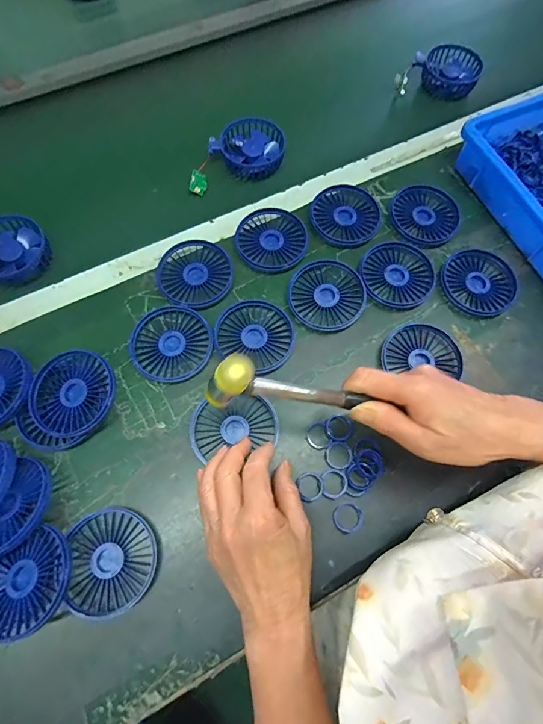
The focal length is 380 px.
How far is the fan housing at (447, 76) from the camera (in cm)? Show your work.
Endpoints: (412, 65), (483, 65)
Actual span ≈ 11.2 cm
Span in pixels = 483 − 412 = 71 px
Distance from the camera = focal length × actual span / span in pixels = 380 × 11.2 / 71 = 59.9 cm
